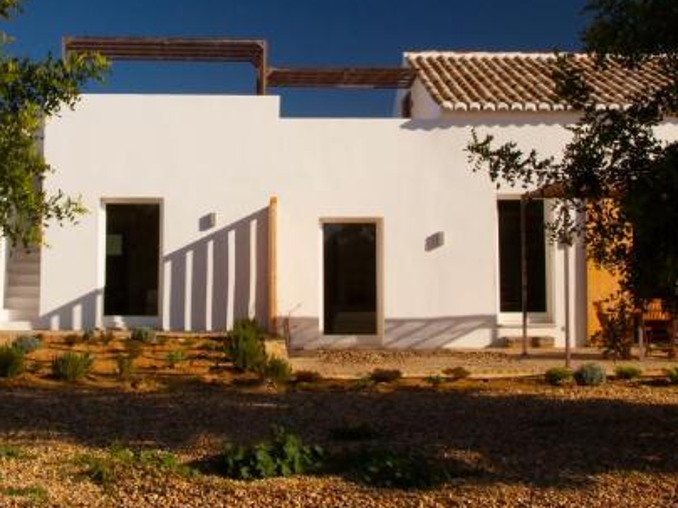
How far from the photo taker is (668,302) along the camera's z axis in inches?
341

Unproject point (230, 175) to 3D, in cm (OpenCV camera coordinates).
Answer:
(-176, -128, 1663)

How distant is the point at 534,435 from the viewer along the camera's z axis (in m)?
9.82

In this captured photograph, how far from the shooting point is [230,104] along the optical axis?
1667 centimetres

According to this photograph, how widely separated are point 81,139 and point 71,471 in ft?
31.6

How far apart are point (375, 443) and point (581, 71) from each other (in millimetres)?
3803

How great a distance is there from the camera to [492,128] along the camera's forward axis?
57.0 ft

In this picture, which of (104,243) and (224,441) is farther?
(104,243)

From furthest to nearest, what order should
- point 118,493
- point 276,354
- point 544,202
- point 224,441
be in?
1. point 544,202
2. point 276,354
3. point 224,441
4. point 118,493

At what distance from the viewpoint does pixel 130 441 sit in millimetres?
8988

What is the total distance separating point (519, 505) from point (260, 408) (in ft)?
14.2

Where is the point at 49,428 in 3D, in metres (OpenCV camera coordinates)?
(-2.67, 1.60, 9.53)

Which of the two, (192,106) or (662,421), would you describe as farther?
(192,106)

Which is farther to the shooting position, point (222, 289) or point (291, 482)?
point (222, 289)

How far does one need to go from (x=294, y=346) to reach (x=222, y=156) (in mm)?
3241

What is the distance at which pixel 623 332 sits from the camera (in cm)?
1262

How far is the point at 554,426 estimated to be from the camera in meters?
10.3

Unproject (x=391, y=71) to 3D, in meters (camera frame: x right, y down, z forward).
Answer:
(0.95, -3.35, 18.92)

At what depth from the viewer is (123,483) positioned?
7.38 m

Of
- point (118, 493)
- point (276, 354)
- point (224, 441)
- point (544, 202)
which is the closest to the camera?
point (118, 493)

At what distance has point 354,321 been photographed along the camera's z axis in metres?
17.3

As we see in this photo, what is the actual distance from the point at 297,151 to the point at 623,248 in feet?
27.8

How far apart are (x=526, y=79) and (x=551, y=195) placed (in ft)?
23.8
